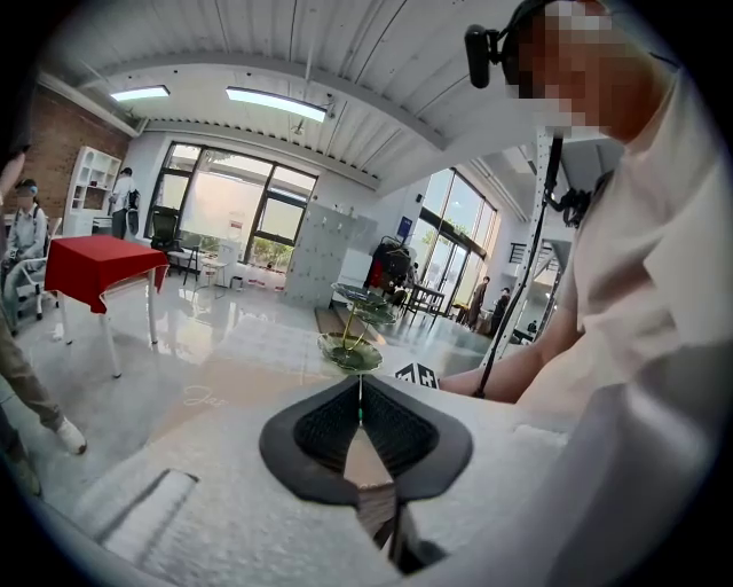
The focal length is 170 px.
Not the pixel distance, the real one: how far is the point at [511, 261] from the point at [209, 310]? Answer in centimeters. Somewhere around 809.3 centimeters.
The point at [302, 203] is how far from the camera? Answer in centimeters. Roughly 326.0 centimeters from the viewpoint.
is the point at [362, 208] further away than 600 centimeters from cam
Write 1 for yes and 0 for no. 0
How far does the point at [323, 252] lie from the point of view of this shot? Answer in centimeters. The camera is 299.1 centimeters from the point at [323, 252].
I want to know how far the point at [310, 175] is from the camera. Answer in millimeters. Looks like 3144 millimeters.
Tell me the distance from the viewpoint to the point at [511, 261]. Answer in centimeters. Around 506.3 centimeters.
